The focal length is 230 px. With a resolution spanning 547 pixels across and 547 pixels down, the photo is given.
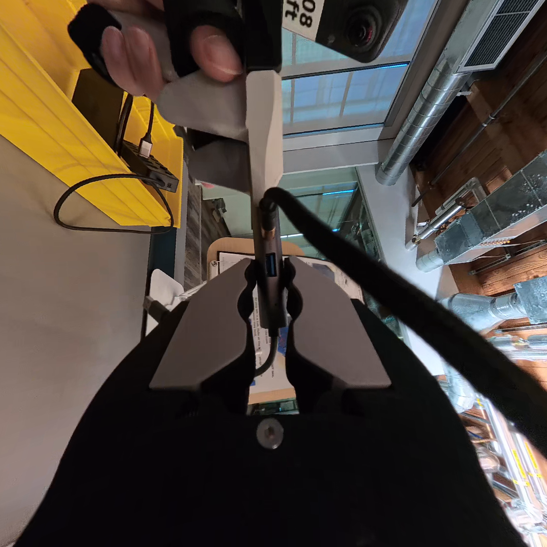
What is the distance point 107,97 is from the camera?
1.031 feet

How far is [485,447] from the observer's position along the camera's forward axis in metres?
2.626

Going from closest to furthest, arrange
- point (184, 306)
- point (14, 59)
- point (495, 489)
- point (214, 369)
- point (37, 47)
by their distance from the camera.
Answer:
point (214, 369) → point (184, 306) → point (14, 59) → point (37, 47) → point (495, 489)

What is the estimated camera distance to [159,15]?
0.126 metres

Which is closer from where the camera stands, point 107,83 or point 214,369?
point 214,369

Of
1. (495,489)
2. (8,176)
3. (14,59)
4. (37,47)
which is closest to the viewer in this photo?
(14,59)

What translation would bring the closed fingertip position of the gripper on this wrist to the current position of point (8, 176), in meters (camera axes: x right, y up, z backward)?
(-0.273, 0.093, -0.092)

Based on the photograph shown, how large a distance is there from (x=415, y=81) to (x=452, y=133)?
0.786 meters

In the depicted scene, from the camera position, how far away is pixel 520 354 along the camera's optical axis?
1.997m

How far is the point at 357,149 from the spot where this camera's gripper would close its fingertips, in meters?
3.921

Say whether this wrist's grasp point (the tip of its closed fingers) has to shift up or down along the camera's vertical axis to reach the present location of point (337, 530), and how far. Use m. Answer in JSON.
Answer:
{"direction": "down", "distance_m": 0.049}

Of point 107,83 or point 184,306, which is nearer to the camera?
point 184,306

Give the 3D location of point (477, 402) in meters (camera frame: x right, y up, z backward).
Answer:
(2.251, -1.416, -2.527)

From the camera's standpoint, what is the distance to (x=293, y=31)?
0.167 meters

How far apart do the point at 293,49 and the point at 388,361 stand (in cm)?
328.0

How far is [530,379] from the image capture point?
0.051 meters

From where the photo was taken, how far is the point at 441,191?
3.240 metres

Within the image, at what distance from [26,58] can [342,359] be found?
0.963 ft

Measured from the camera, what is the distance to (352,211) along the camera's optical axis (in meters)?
4.998

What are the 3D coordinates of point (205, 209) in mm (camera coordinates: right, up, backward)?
(-1102, 1042, -3737)

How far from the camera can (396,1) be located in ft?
0.445

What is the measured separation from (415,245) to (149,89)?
3259mm

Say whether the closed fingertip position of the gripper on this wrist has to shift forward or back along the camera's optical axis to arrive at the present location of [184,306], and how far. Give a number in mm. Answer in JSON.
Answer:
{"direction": "back", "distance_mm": 53}

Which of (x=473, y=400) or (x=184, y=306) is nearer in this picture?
(x=184, y=306)

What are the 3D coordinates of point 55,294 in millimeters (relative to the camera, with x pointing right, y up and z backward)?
(-260, -25, -273)

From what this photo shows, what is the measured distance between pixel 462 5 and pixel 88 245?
362.5 cm
